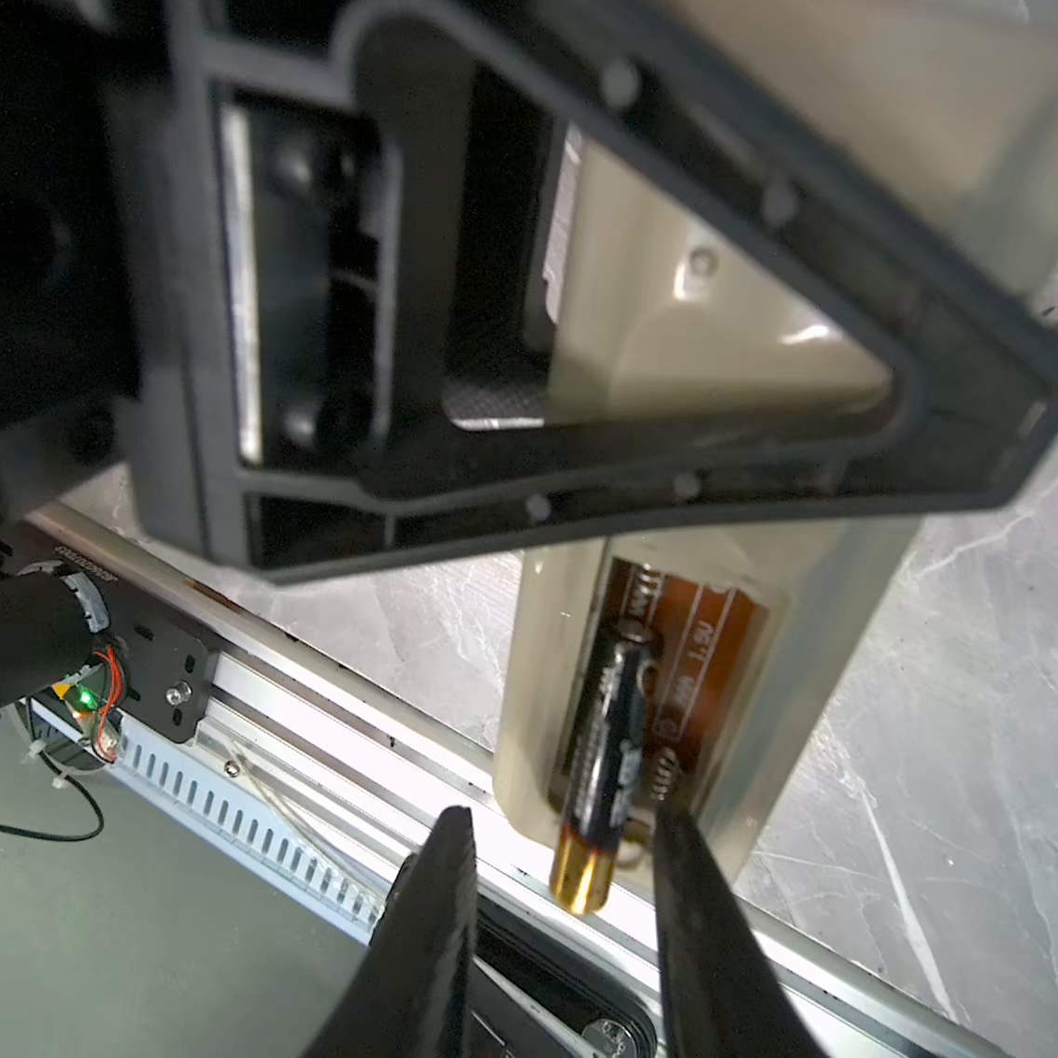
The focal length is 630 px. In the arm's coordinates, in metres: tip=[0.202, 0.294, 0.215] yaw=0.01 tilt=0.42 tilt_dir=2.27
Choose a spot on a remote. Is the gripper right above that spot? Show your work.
Remote: pixel (819, 677)
Going straight down, the gripper lands at: (574, 825)
Offset right in the image ≈ 0.034 m
Offset up in the image ≈ 0.026 m
Image right, in the arm's axes = (cos(yaw), sin(yaw)) = (cos(0.01), sin(0.01)) = (1.000, 0.010)
Image up, in the arm's axes = (-sin(yaw), cos(yaw)) = (-0.010, 1.000)
Move = offset right × image right + offset up × image up = 0.034 × (1.000, 0.010) + 0.026 × (-0.010, 1.000) = (0.034, 0.026) m
Target = tip + move = (0.202, 0.294) + (0.034, 0.026) = (0.236, 0.320) m
Distance to move = √(0.034² + 0.026²) = 0.043 m
Lined up (within 0.02 m)? 0.043 ≥ 0.02, so no
